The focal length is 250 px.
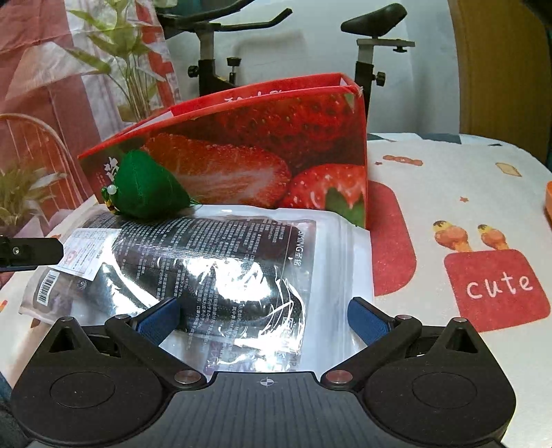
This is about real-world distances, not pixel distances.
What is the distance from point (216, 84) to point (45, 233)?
0.779 meters

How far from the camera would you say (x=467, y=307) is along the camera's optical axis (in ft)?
0.430

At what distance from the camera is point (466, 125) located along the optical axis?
0.442 m

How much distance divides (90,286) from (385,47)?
1.241 metres

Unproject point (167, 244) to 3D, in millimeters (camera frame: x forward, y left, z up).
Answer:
(168, 66, -2)

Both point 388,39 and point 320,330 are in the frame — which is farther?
point 388,39

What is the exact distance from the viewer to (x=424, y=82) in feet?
2.289

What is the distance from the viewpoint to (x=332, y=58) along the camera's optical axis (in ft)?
2.892

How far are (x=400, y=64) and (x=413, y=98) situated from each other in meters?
0.166

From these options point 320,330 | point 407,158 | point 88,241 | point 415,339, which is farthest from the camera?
point 407,158

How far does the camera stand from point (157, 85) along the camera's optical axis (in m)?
0.680

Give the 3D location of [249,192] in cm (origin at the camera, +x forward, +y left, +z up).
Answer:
(21.4, 1.2, 4.0)

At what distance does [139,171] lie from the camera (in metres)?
0.179

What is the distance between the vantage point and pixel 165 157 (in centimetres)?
20.9

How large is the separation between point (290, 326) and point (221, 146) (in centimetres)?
14.2

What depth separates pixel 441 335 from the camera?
0.213ft

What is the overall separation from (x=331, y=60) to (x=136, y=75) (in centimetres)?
79.2

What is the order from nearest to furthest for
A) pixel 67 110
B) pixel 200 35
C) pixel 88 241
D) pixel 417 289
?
pixel 417 289
pixel 88 241
pixel 67 110
pixel 200 35

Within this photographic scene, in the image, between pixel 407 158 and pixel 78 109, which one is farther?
pixel 78 109

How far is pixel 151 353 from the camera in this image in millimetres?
63

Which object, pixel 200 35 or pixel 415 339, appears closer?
pixel 415 339

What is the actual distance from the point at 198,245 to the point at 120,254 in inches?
2.42

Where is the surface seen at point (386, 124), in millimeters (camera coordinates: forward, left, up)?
(999, -563, 536)
